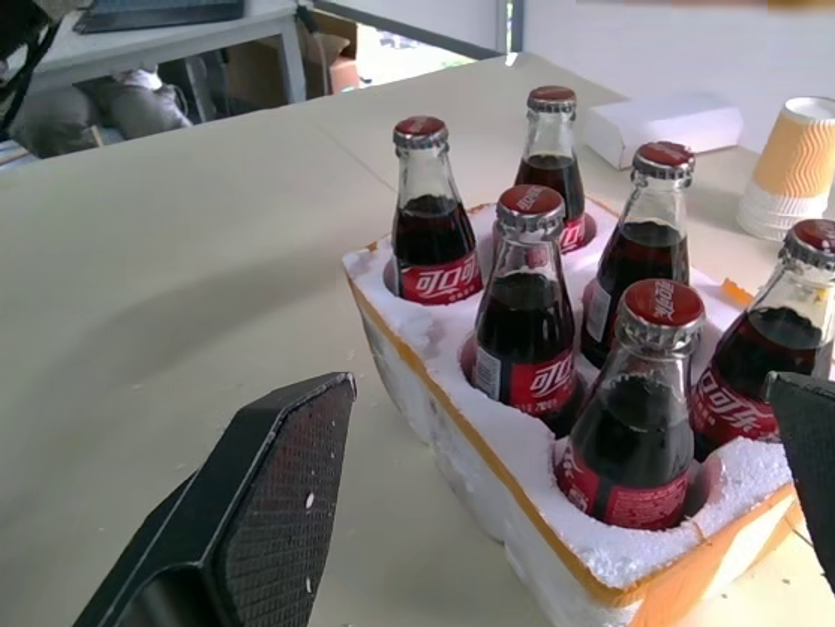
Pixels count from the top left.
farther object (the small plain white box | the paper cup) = the small plain white box
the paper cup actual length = 131 millimeters
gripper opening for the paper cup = 70 millimeters
